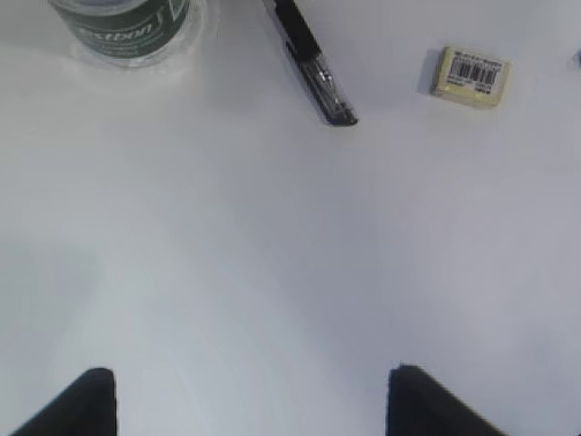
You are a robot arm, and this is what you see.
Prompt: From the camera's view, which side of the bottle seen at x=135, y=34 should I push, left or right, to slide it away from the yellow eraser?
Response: right

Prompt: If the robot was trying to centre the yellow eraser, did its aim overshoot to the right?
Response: no

